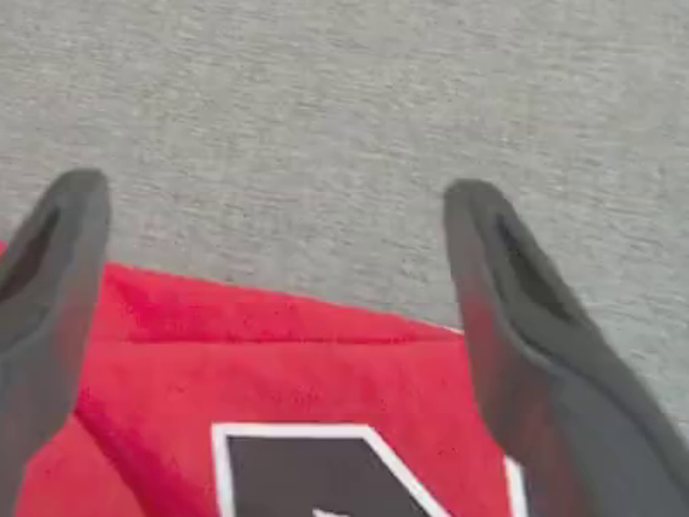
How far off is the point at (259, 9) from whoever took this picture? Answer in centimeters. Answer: 22.4 centimeters, roughly.
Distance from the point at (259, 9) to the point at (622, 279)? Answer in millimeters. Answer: Somewhere around 112 millimeters.
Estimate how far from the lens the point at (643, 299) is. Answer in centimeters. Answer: 19.8 centimeters or so.
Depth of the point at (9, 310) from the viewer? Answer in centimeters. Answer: 8.2 centimeters from the camera.
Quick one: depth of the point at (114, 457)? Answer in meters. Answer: Roughly 0.178 meters from the viewpoint.
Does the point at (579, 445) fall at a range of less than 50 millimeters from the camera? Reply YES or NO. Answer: NO
